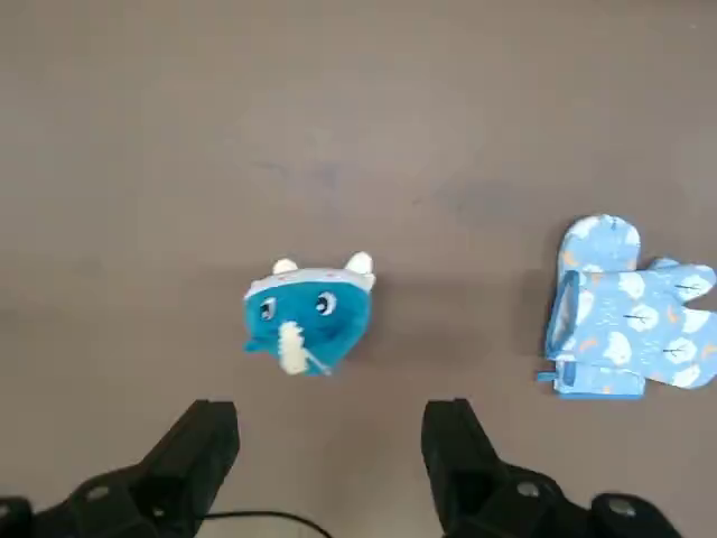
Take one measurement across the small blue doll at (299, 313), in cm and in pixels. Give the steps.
Actual size ≈ 13.4 cm
Edge pixels: (245, 313), (370, 313)
Apparent size = 370 - 245 = 125 px
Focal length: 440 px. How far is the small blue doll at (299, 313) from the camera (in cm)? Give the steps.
Distance from the camera = focal length · actual size / apparent size = 440 · 13.4 / 125 = 47.2 cm
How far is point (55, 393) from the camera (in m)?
0.641
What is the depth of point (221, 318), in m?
0.622
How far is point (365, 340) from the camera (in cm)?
62.7
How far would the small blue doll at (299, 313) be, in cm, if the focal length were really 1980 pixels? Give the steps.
Distance from the camera = focal length · actual size / apparent size = 1980 · 13.4 / 125 = 212.3 cm
